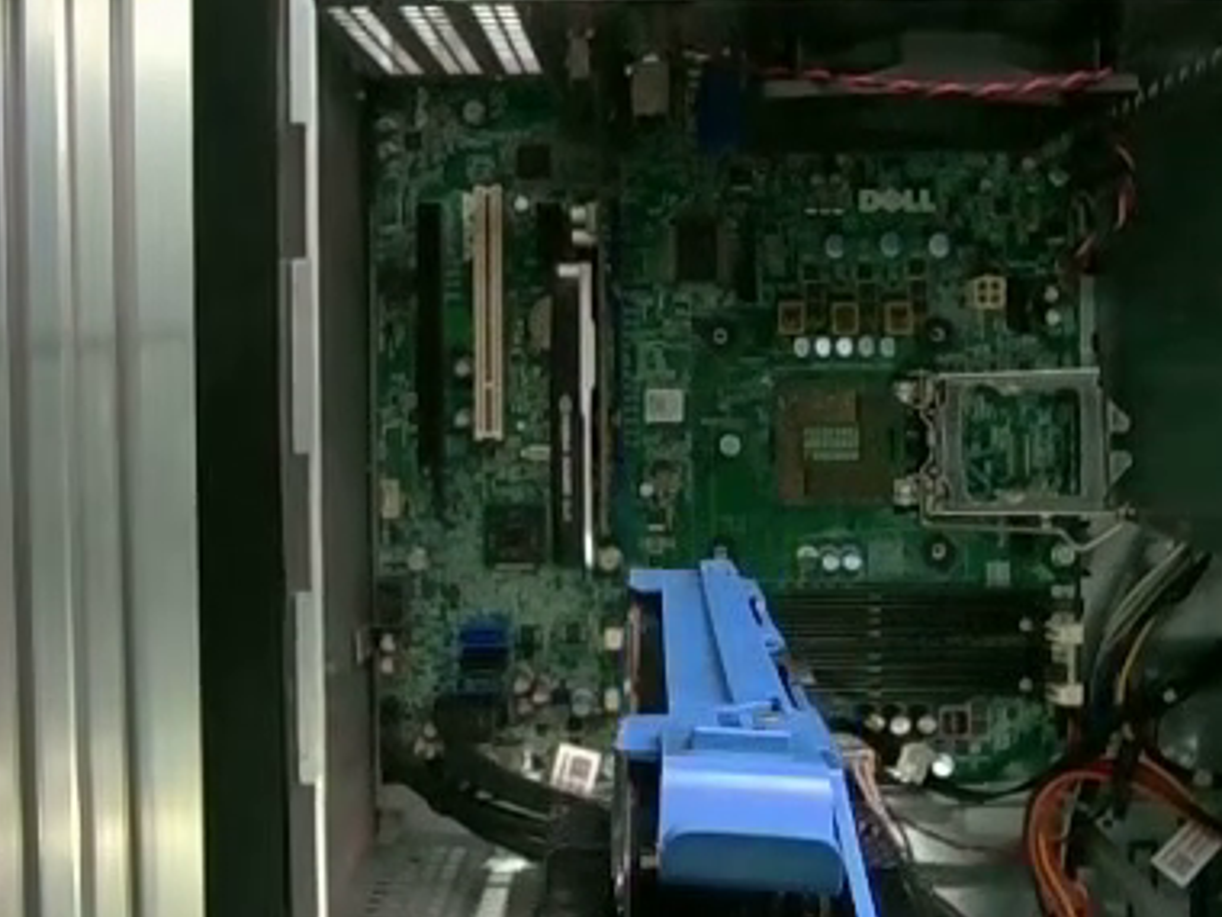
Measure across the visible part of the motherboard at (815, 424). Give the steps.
Real size ~ 24.5 cm
Edges: (377, 424), (1104, 424)
Size in the image = 1104 - 377 = 727 px
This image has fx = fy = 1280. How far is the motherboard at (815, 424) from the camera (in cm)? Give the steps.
Distance = focal length * real size / size in the image = 1280 * 24.5 / 727 = 43.1 cm
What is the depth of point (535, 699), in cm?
43.0
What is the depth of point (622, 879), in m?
0.13
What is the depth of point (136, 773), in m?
0.46
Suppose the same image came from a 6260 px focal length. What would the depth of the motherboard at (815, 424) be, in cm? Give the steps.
Distance = focal length * real size / size in the image = 6260 * 24.5 / 727 = 211.0 cm
